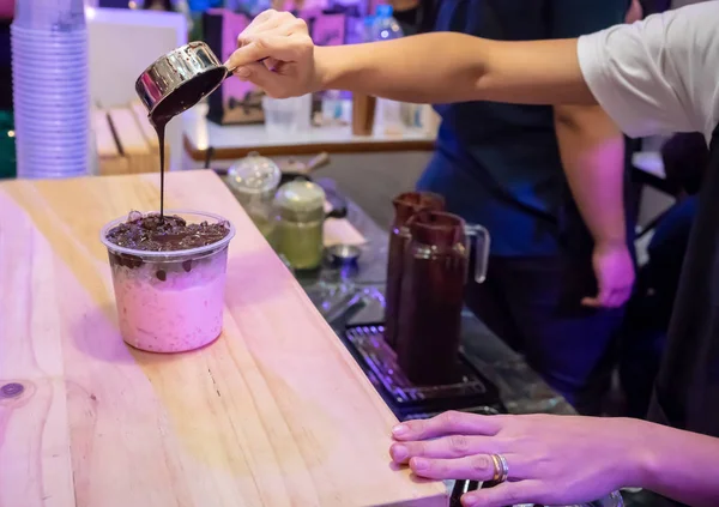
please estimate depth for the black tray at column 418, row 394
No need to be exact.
Its depth is about 140 centimetres.
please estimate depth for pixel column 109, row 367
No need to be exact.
Its depth is about 112 centimetres.
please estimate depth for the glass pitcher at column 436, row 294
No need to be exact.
Its depth is about 142 centimetres.
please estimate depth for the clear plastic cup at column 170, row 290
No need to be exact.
Its depth is about 112 centimetres.
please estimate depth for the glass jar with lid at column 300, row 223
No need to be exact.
Its depth is about 175 centimetres.
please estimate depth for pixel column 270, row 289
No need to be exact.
Its depth is about 126 centimetres.
